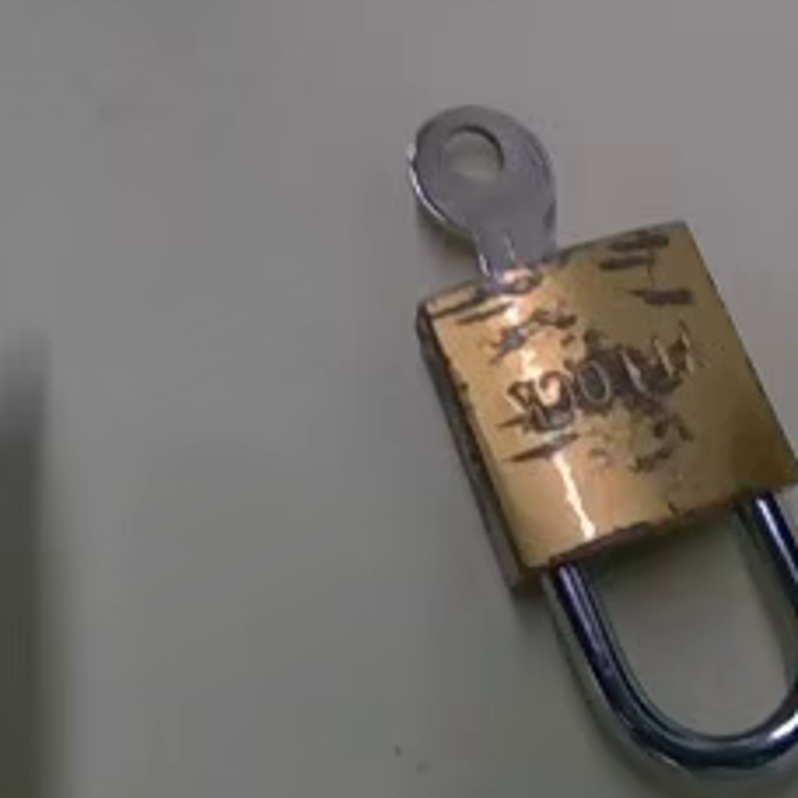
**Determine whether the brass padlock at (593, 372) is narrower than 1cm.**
no

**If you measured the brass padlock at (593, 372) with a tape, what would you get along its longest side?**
About 56mm.

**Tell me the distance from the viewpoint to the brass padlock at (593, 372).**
Looks like 105mm.

